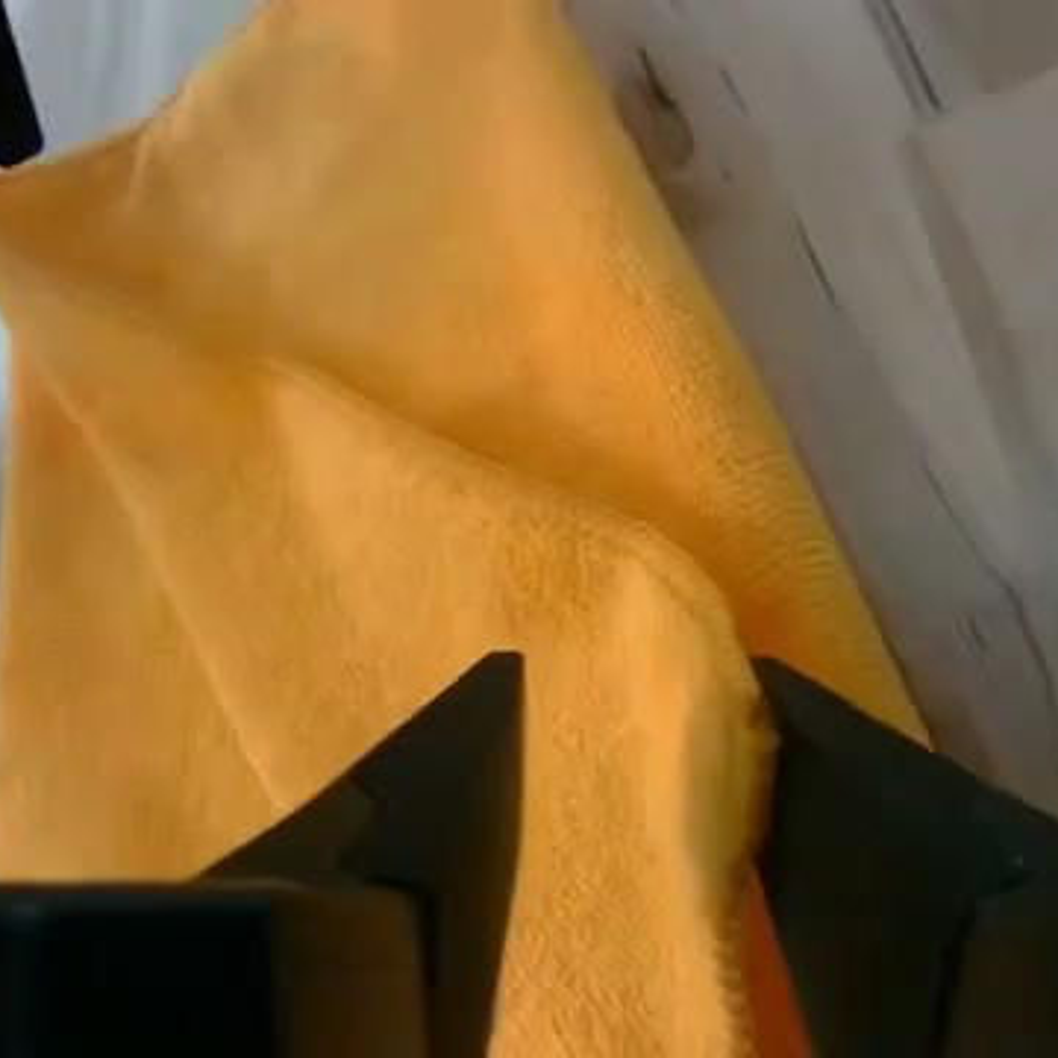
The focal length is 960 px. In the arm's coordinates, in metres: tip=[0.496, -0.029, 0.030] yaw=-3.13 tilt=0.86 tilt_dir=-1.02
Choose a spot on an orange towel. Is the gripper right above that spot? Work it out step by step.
Orange towel: at (639, 636)
Spot straight below the gripper: (683, 716)
Gap right in the picture ≈ -0.009 m
Gap up in the picture ≈ 0.013 m
Picture right, in the arm's axes = (cos(yaw), sin(yaw)) = (cos(-3.13), sin(-3.13)) = (-1.000, -0.012)
Picture up, in the arm's axes = (-sin(yaw), cos(yaw)) = (0.012, -1.000)
Move = gap right × picture right + gap up × picture up = -0.009 × (-1.000, -0.012) + 0.013 × (0.012, -1.000) = (0.009, -0.013) m
Goal = tip + move = (0.496, -0.029) + (0.009, -0.013) = (0.505, -0.042) m
Length of the move = √(0.009² + (-0.013)²) = 0.016 m
Lined up (within 0.02 m)? 0.016 < 0.02, so yes
